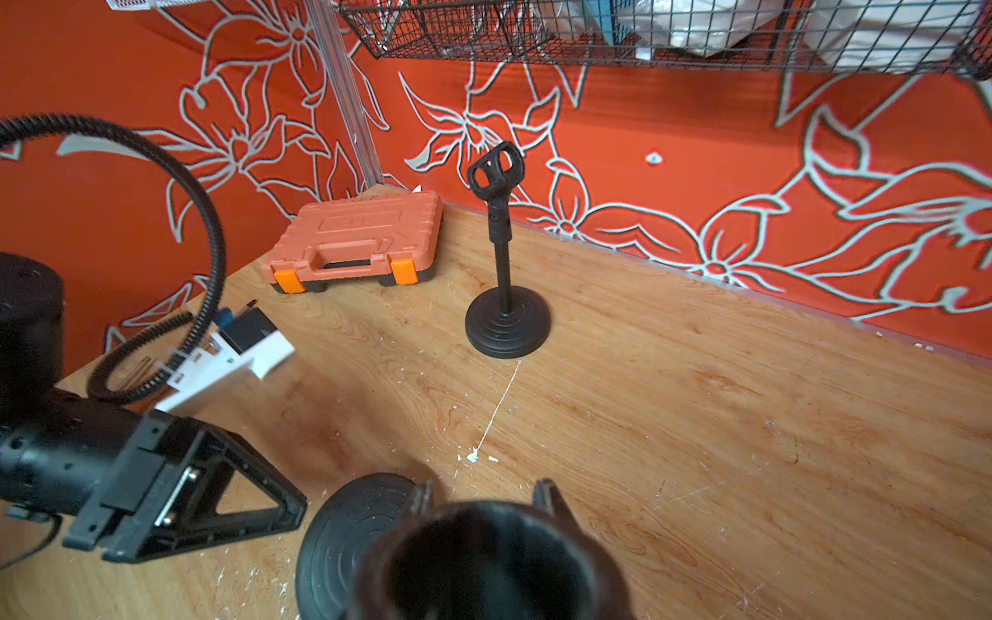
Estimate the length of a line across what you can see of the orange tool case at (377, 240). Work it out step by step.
Actual span ≈ 27.2 cm
Opposite edges: (272, 249), (437, 236)
Span in pixels = sqrt((437 - 272)^2 + (249 - 236)^2) = 166 px
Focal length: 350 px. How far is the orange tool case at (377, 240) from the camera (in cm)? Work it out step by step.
Distance from the camera = focal length * actual span / span in pixels = 350 * 27.2 / 166 = 57.3 cm
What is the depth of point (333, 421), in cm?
40.0
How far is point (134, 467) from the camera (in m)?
0.187
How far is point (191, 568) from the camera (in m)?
0.312
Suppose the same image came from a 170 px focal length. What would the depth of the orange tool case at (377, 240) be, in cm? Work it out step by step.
Distance from the camera = focal length * actual span / span in pixels = 170 * 27.2 / 166 = 27.9 cm
